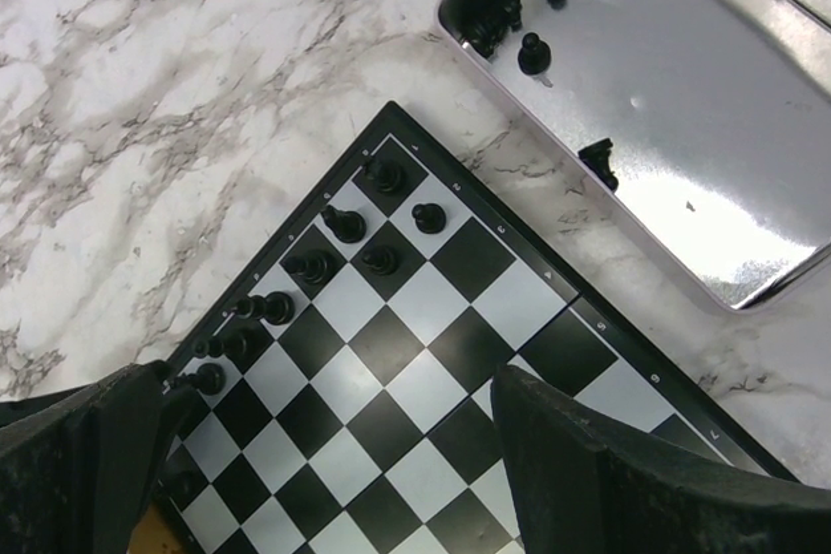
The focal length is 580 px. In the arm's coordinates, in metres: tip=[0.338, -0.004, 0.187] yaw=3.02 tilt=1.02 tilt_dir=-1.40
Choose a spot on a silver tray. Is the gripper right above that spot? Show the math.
Silver tray: pixel (740, 101)
Spot straight below the gripper: (467, 364)
Offset right in the picture ≈ 0.124 m
Offset up in the picture ≈ 0.116 m
Picture right, in the arm's axes = (cos(yaw), sin(yaw)) = (cos(3.02), sin(3.02)) = (-0.993, 0.121)
Picture up, in the arm's axes = (-sin(yaw), cos(yaw)) = (-0.121, -0.993)
Move = offset right × picture right + offset up × picture up = 0.124 × (-0.993, 0.121) + 0.116 × (-0.121, -0.993) = (-0.137, -0.100) m
New position = tip + move = (0.338, -0.004) + (-0.137, -0.100) = (0.201, -0.104) m
Distance to move = √((-0.137)² + (-0.100)²) = 0.170 m
Lined up (within 0.02 m)? 0.170 ≥ 0.02, so no
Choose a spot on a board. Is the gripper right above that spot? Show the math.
Board: pixel (337, 498)
Spot straight below the gripper: (467, 364)
Offset right in the picture ≈ -0.074 m
Offset up in the picture ≈ -0.073 m
Picture right, in the arm's axes = (cos(yaw), sin(yaw)) = (cos(3.02), sin(3.02)) = (-0.993, 0.121)
Picture up, in the arm's axes = (-sin(yaw), cos(yaw)) = (-0.121, -0.993)
Move = offset right × picture right + offset up × picture up = -0.074 × (-0.993, 0.121) + (-0.073) × (-0.121, -0.993) = (0.082, 0.064) m
New position = tip + move = (0.338, -0.004) + (0.082, 0.064) = (0.420, 0.060) m
Distance to move = √(0.082² + 0.064²) = 0.104 m
Lined up (within 0.02 m)? 0.104 ≥ 0.02, so no
